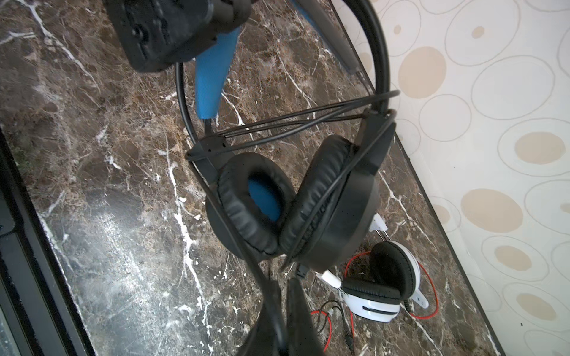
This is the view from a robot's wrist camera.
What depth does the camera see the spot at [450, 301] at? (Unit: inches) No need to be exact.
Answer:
19
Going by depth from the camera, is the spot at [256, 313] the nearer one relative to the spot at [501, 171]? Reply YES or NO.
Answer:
YES.
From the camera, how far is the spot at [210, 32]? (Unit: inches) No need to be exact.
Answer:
3
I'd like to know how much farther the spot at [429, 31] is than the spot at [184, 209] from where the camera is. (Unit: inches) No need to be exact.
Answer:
3
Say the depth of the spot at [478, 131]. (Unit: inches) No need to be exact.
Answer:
16
